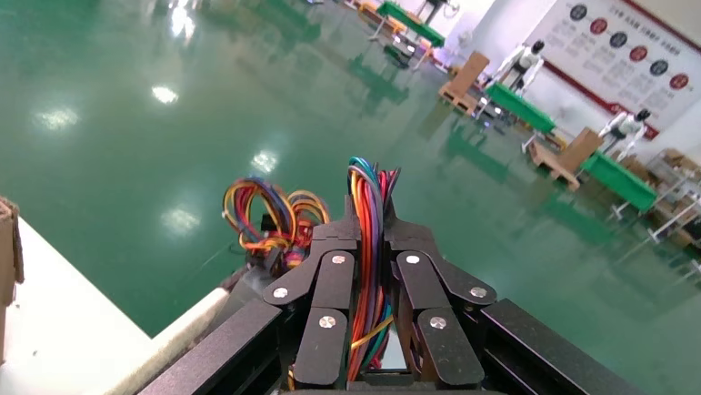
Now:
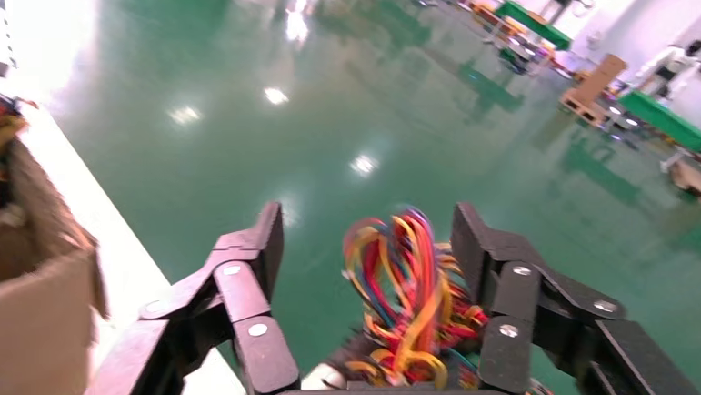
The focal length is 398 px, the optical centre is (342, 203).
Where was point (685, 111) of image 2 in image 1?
[536, 100]
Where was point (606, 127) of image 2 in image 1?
[477, 116]
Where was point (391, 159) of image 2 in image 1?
[290, 153]
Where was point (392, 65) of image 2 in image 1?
[283, 61]
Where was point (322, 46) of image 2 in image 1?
[210, 43]
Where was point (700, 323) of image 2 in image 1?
[552, 272]
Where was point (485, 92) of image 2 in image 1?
[374, 86]
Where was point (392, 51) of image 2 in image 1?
[283, 48]
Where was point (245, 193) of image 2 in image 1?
[140, 192]
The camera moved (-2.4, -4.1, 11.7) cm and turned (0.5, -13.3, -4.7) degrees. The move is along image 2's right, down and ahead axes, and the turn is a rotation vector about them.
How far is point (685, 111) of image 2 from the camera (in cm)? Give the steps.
In image 1: (536, 100)
Lens distortion: small
Corrected for the turn = (536, 100) rotated by (-0.5, 13.3, 4.7) degrees = (677, 110)
Shift in x = 677 − 685 = -8 px, too small to triangulate
Depth ≈ 531.9 cm
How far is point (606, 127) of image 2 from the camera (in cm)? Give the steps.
In image 1: (477, 116)
Lens distortion: small
Corrected for the turn = (477, 116) rotated by (-0.5, 13.3, 4.7) degrees = (598, 126)
Shift in x = 598 − 606 = -8 px, too small to triangulate
Depth ≈ 482.0 cm
